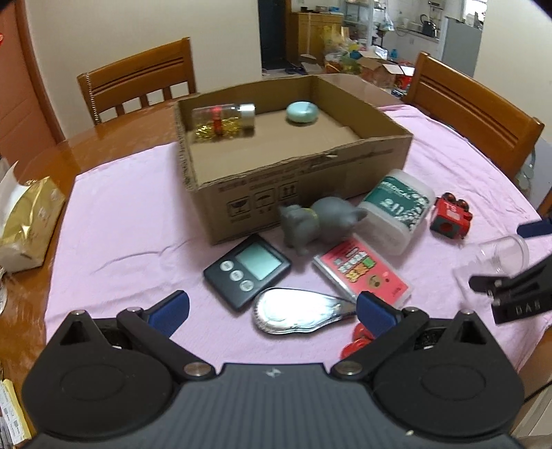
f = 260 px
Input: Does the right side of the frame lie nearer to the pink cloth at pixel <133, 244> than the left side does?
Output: no
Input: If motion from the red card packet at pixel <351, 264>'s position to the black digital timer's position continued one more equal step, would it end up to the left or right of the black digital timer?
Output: left
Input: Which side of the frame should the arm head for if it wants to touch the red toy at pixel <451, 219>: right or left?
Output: right
